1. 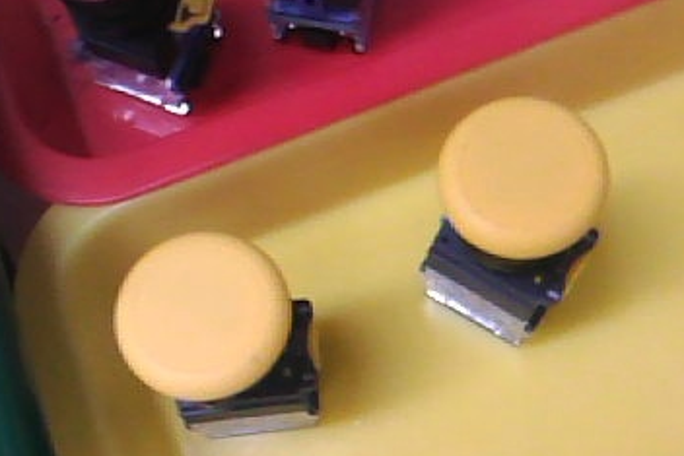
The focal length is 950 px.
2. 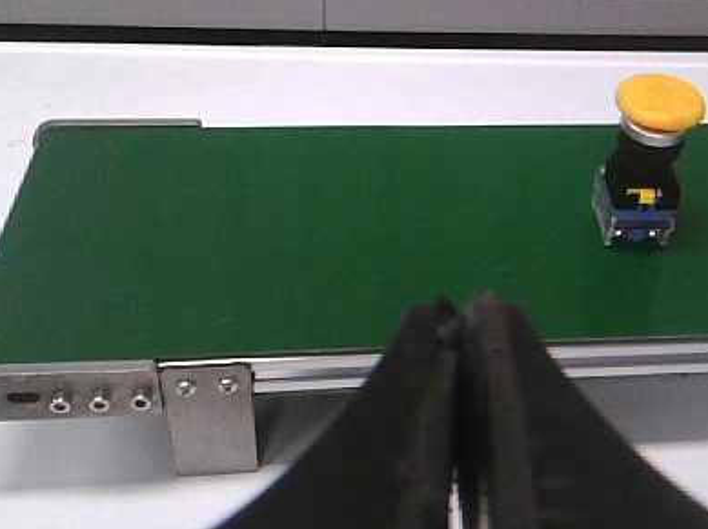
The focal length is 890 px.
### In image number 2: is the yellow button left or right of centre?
right

